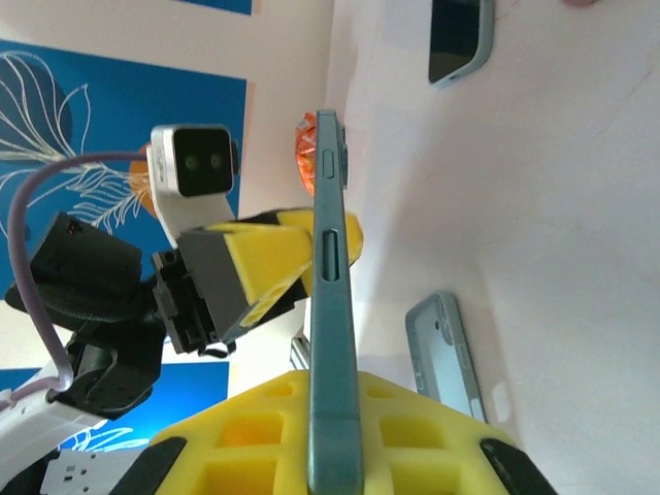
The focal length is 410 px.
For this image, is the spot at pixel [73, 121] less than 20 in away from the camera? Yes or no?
no
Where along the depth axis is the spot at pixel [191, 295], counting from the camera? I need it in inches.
8.8 in
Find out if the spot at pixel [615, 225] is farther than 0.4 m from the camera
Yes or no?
no
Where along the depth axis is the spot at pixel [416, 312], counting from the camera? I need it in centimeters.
37.0 cm
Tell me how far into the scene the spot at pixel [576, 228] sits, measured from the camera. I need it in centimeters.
22.2 cm
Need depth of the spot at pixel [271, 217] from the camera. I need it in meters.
0.255 m
